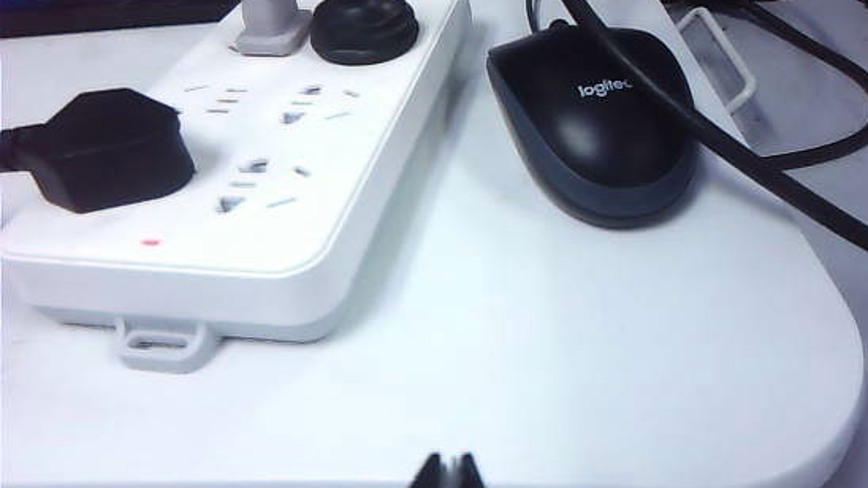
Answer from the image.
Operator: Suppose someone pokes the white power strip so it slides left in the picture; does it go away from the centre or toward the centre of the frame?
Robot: Away from the centre.
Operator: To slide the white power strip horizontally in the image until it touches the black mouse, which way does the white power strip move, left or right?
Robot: Right.
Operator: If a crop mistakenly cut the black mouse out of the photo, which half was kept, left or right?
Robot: Left.
